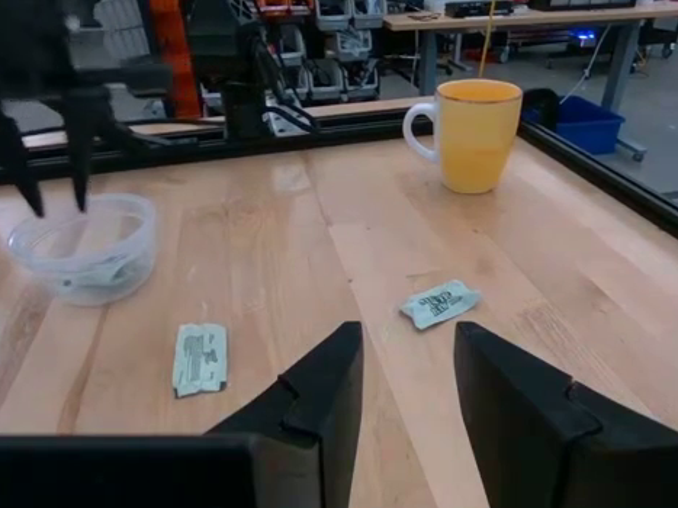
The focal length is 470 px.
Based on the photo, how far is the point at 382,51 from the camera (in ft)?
6.855

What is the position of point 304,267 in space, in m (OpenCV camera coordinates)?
(-0.029, 0.012, 0.397)

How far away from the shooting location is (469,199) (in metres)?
0.482

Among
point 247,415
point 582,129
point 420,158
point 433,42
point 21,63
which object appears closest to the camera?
point 247,415

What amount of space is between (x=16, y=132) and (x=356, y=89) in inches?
78.11

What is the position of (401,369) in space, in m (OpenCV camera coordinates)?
(0.040, 0.073, 0.296)

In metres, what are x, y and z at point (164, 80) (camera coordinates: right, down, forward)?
(-0.115, -0.114, 0.315)

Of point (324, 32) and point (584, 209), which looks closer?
point (584, 209)

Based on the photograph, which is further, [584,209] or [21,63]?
[584,209]

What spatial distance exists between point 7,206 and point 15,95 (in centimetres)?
27.1

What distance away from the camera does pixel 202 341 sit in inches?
12.66

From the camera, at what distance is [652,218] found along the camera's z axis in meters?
0.426

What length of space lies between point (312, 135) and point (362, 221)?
211 mm

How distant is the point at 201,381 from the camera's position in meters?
0.294

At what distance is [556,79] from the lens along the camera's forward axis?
3.432m

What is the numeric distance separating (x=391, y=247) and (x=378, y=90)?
1947 mm

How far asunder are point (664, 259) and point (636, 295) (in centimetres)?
6.6

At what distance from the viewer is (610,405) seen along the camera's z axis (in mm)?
64

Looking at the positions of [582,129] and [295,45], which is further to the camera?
[582,129]

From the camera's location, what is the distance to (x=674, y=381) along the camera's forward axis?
27.3 centimetres

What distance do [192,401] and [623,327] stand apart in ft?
0.951

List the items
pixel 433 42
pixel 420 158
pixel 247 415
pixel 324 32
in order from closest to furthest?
1. pixel 247 415
2. pixel 420 158
3. pixel 324 32
4. pixel 433 42

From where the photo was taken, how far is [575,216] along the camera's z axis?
443mm
